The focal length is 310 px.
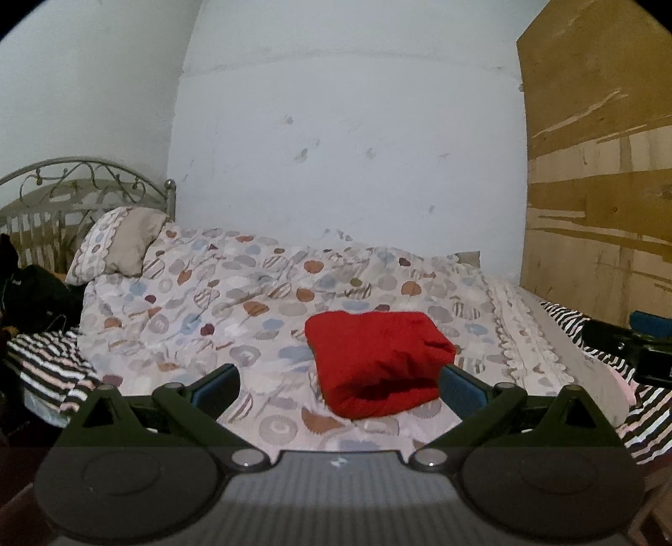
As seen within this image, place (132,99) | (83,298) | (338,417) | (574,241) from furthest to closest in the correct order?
(132,99) > (574,241) > (83,298) > (338,417)

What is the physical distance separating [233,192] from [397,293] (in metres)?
1.390

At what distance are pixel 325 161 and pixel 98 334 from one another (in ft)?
4.841

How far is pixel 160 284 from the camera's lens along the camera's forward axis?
0.802 m

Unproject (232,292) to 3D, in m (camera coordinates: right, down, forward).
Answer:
(-0.261, 0.004, 0.730)

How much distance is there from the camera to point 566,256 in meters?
1.146

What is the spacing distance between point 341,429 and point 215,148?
1916 mm

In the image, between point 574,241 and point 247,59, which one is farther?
point 247,59

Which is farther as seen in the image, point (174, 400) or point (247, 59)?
point (247, 59)

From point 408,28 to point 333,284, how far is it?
178.5cm

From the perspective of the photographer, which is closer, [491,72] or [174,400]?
[174,400]

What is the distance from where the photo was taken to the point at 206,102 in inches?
65.36

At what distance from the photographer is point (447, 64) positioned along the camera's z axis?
1.439 meters

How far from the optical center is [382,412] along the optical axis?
396 mm

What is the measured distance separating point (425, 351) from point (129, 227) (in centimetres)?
100.0

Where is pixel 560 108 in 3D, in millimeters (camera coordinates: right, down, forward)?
(1083, -901, 1040)

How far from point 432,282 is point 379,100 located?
4.158 feet

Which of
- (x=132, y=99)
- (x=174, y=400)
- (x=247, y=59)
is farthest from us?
(x=247, y=59)

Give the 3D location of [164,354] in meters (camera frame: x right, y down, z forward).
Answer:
(-0.353, 0.127, 0.549)

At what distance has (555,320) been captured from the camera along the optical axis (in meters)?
0.757

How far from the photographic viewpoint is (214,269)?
82.0 cm

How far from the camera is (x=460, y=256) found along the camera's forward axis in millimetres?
1485

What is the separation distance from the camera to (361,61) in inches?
59.24
